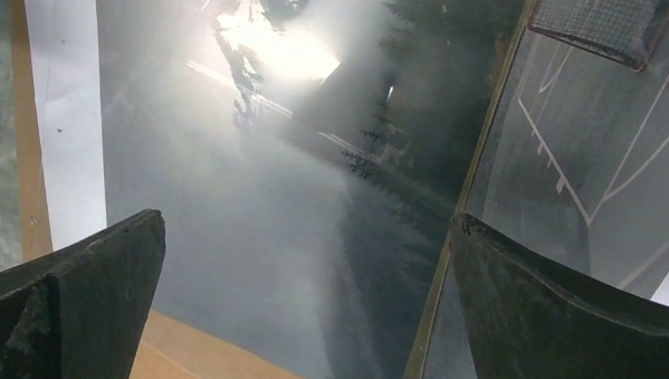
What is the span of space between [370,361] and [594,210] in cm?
11.7

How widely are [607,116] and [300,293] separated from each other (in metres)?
0.14

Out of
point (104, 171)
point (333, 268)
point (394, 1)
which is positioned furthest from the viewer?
point (104, 171)

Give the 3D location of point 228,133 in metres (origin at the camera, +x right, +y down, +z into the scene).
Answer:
(-0.042, -0.022, 0.192)

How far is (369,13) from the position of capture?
0.499ft

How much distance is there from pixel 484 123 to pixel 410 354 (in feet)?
0.36

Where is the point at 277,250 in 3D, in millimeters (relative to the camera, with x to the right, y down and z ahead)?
(-25, 26, 211)

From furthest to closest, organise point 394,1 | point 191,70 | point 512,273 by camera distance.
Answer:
point 191,70 > point 394,1 > point 512,273

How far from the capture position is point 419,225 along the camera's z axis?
0.596ft

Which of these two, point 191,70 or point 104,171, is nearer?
point 191,70

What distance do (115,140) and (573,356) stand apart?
199 mm

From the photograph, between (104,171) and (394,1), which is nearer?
(394,1)

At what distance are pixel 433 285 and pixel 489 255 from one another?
80 mm

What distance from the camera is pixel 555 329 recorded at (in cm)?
8.3

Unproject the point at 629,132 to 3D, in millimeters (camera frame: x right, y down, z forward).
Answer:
(87, -17, 143)

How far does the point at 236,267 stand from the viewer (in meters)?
0.22

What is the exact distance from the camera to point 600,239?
0.16 metres

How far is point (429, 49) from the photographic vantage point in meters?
0.15

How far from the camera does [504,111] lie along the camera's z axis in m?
0.15

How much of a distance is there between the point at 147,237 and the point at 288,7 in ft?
0.29

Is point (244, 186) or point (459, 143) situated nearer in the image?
point (459, 143)

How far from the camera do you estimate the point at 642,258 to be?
158 mm

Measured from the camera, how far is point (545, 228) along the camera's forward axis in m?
0.17
